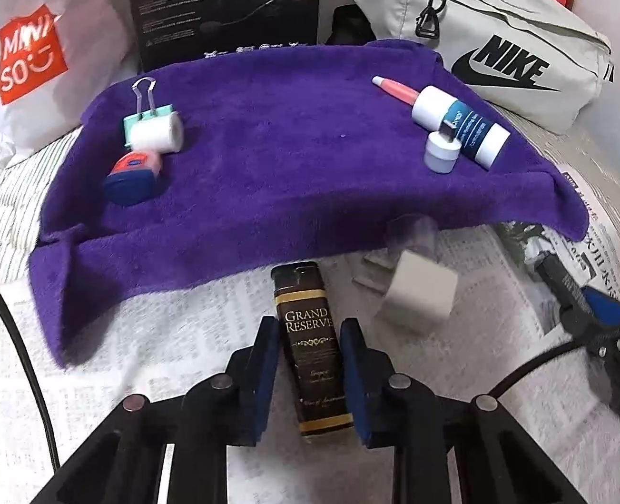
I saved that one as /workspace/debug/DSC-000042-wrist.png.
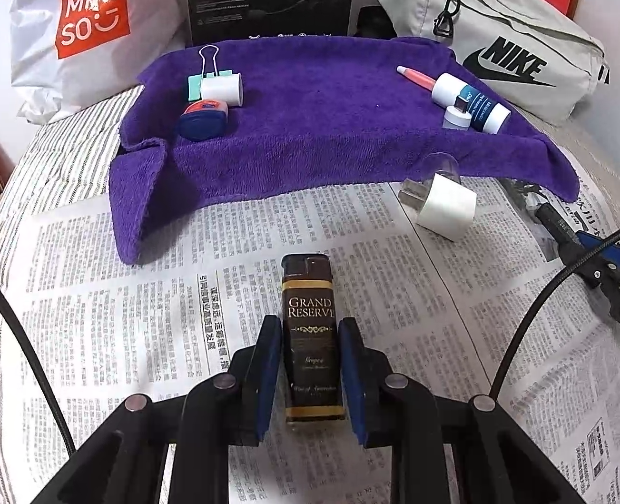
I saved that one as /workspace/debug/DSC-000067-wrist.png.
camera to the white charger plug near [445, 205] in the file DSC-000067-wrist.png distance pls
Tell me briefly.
I'd say 5.6 inches.
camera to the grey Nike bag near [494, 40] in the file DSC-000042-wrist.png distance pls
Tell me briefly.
7.9 inches, roughly.
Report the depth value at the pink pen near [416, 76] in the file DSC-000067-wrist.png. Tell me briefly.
That's 10.5 inches.
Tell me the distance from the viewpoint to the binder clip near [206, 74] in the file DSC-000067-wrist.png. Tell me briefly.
The depth is 8.5 inches.
